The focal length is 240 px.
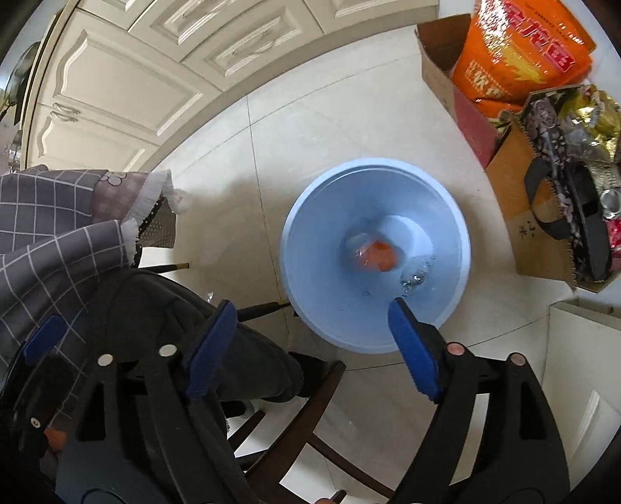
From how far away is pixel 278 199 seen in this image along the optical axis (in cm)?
65.8

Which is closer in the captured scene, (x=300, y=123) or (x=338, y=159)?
(x=338, y=159)

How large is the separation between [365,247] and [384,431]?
507mm

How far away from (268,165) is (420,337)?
0.678 metres

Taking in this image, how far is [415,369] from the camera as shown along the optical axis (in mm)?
76

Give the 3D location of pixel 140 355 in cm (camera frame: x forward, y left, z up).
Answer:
(14.6, 14.5, -9.8)

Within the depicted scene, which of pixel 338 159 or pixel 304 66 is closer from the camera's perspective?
pixel 338 159

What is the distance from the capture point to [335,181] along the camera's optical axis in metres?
0.322

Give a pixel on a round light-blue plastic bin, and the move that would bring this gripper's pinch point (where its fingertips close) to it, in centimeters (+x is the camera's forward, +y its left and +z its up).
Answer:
(311,248), offset (25.6, 0.3, 2.2)

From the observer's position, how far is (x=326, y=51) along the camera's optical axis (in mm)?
626

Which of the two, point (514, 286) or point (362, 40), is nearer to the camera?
point (514, 286)

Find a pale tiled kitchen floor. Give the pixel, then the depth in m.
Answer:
[311, 128], 0.636 m

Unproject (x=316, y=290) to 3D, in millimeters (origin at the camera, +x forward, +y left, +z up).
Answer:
(370, -7, -79)

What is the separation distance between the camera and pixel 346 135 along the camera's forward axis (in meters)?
0.591

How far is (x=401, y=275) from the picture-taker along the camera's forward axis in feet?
1.508

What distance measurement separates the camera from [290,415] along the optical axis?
0.573 meters

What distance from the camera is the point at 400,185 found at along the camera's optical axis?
1.062 feet

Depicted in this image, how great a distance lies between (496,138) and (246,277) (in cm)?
69.8

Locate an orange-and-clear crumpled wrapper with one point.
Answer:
(379,254)

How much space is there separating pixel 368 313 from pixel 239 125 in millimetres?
733
